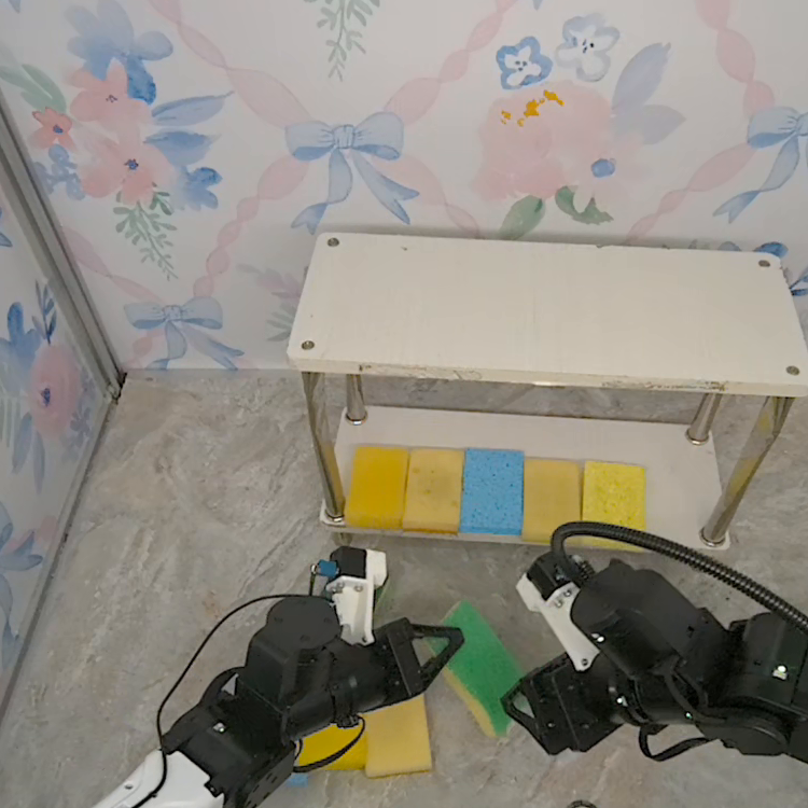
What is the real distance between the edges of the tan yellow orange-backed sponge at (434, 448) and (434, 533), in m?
0.115
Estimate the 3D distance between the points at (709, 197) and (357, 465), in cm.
57.2
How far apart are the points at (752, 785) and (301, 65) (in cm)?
93.6
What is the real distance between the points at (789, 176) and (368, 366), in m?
0.627
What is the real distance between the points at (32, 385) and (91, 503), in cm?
17.2
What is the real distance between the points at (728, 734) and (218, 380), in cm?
93.8
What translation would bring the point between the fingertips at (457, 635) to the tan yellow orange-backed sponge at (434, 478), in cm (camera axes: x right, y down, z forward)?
-2.6, -14.6, 22.0
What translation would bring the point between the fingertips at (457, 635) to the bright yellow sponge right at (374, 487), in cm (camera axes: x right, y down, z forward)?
-9.9, -13.6, 19.9
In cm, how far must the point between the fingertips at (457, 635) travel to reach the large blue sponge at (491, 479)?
27.4
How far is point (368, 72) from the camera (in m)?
0.918
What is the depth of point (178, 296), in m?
1.156
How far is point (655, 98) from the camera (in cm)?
94.4
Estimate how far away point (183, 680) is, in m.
0.668
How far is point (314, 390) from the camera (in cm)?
80.3
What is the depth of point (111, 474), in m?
1.122
